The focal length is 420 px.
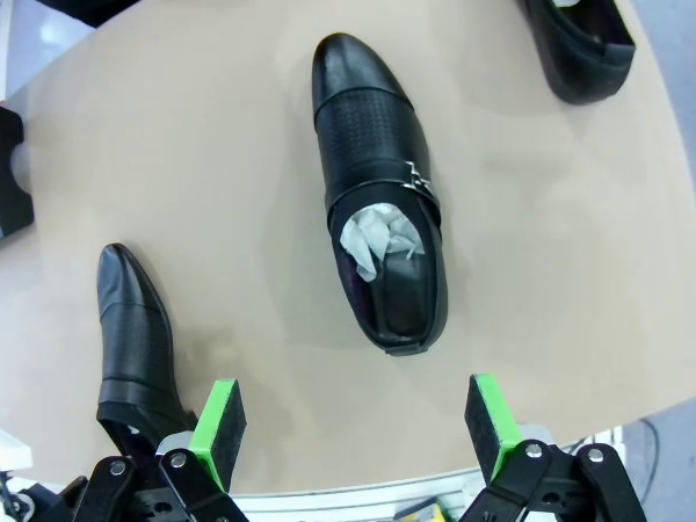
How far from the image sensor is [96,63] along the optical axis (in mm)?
413

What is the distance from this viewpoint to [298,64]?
37.0cm

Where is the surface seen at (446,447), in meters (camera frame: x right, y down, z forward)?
(0.096, 0.182, 0.379)

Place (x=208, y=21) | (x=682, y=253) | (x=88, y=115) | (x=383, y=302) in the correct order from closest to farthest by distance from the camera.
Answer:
1. (x=383, y=302)
2. (x=682, y=253)
3. (x=208, y=21)
4. (x=88, y=115)

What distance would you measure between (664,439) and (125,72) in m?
0.85

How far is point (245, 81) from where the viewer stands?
38.1cm

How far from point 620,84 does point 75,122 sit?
0.57 meters

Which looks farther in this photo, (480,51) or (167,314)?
(167,314)

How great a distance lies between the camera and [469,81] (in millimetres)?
345

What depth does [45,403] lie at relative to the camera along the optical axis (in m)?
0.48

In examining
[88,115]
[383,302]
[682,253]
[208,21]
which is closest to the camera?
[383,302]

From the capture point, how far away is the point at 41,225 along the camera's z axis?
0.45 m

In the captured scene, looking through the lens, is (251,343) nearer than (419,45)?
No

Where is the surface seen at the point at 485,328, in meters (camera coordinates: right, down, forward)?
(0.123, 0.061, 0.362)

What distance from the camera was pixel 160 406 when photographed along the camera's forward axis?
0.36 metres

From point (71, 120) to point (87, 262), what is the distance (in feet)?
0.59

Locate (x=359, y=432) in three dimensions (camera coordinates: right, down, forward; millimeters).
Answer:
(11, 168, 393)

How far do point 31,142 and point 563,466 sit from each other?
637mm

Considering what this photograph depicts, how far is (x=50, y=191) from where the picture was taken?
1.447 ft

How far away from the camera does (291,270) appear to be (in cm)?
39.0

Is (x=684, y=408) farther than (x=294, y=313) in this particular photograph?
Yes

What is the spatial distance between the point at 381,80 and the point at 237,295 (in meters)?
0.24

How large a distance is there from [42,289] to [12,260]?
0.274ft
